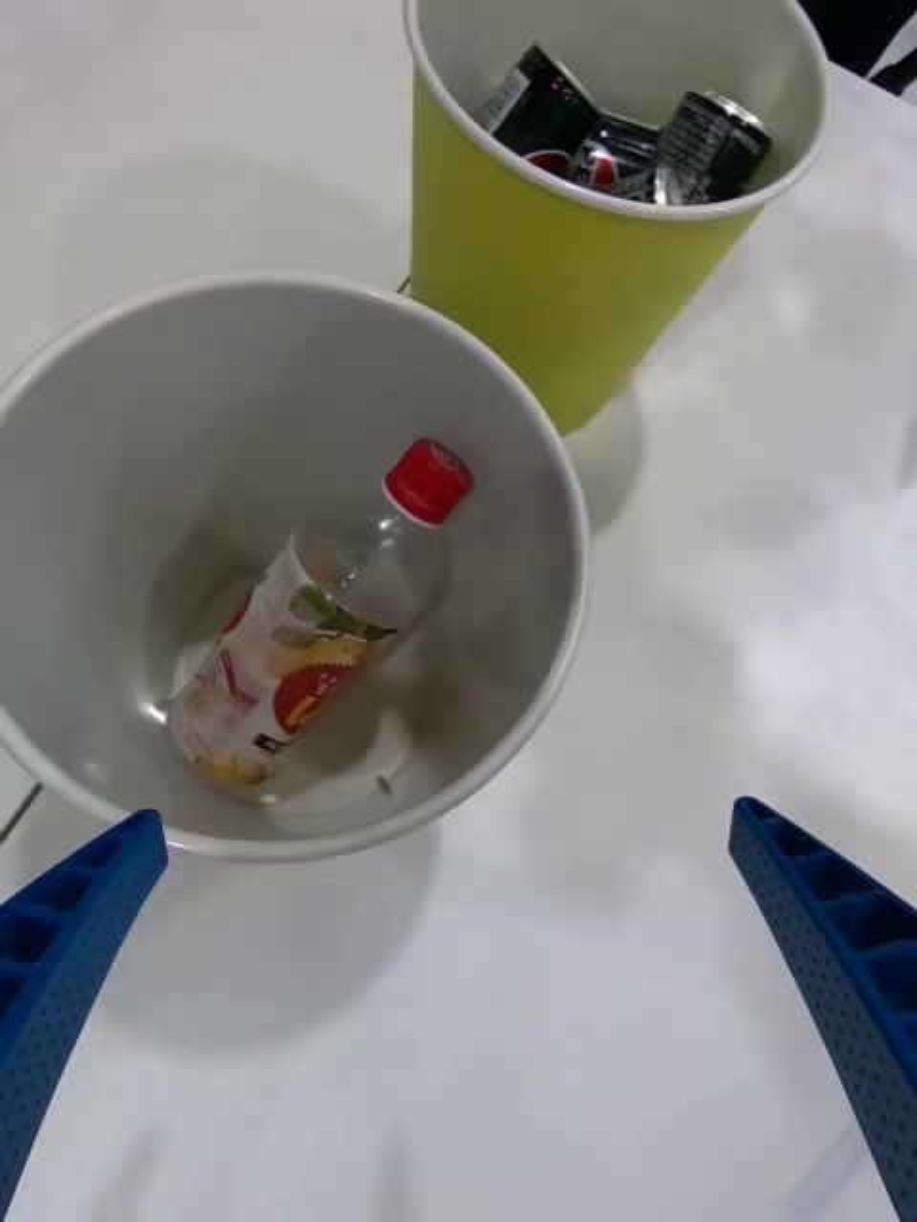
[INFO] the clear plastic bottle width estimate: 6.0 cm
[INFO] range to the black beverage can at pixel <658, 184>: 35.6 cm
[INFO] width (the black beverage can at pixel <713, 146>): 5.1 cm
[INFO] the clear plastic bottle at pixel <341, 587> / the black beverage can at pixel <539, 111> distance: 27.0 cm
